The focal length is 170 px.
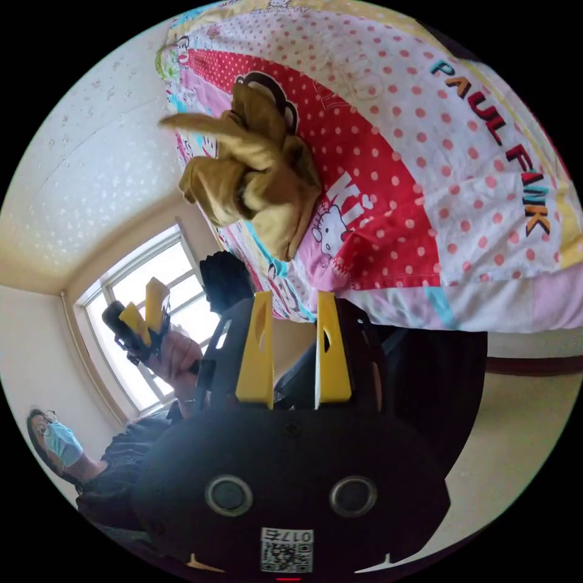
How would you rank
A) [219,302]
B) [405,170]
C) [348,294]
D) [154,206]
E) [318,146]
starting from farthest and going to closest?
[154,206] → [219,302] → [348,294] → [318,146] → [405,170]

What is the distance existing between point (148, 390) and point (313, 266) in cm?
280.2

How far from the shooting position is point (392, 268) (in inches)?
5.98

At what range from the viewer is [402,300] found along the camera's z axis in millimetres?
161

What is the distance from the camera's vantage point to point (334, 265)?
182 mm

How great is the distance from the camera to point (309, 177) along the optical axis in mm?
173

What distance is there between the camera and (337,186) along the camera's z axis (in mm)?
156

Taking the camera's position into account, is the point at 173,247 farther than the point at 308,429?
Yes

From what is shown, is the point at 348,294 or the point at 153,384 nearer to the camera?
the point at 348,294

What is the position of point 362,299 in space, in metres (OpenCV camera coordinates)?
(0.098, 0.002, 0.213)

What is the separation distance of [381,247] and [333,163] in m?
0.103

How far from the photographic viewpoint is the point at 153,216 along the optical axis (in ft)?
5.010

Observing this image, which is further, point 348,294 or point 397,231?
point 348,294

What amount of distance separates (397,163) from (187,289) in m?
2.300

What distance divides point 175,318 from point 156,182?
5.271ft

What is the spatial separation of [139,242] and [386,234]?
7.905 feet

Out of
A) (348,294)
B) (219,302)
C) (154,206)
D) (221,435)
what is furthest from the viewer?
(154,206)

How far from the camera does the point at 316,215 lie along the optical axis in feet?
0.681

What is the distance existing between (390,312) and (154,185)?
2142 millimetres

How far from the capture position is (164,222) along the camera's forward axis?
62.88 inches

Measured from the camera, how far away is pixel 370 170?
0.383ft

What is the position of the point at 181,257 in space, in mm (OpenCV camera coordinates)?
(-1404, -530, 1919)

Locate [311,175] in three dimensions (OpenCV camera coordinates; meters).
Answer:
(0.027, -0.144, 0.170)
